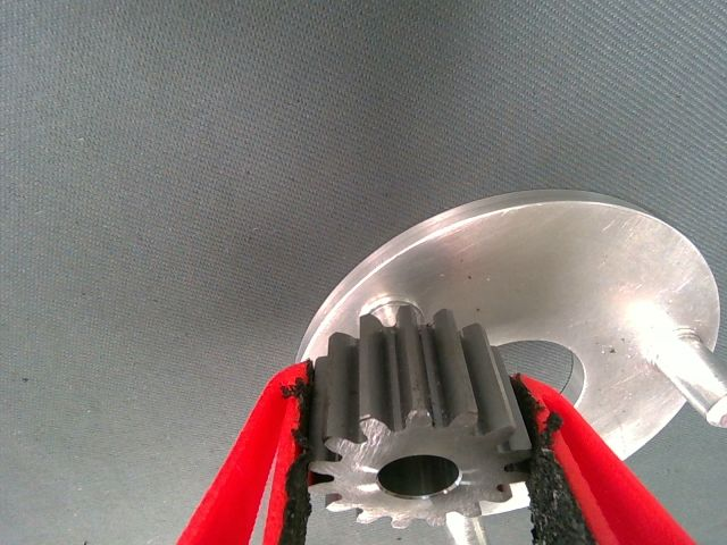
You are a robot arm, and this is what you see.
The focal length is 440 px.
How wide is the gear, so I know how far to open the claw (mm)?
38
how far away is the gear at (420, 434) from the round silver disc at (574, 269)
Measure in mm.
67
